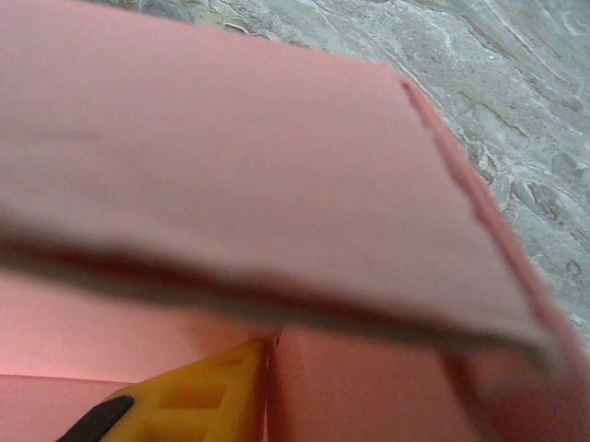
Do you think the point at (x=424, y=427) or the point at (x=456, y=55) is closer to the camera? The point at (x=424, y=427) is nearer the lens.
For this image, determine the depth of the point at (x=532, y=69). Maybe 28.2 centimeters.
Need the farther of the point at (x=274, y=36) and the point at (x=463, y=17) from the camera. The point at (x=463, y=17) is further away.
